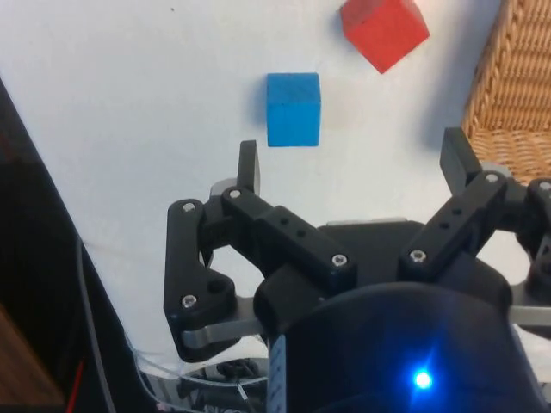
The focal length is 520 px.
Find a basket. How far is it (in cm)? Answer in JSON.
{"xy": [516, 86], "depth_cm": 48.8}
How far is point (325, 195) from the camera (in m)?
0.609
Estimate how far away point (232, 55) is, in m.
0.484
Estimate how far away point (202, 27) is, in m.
0.465
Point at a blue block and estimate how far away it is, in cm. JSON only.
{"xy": [293, 108], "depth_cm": 46.6}
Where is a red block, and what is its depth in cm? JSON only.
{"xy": [385, 29], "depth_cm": 41.3}
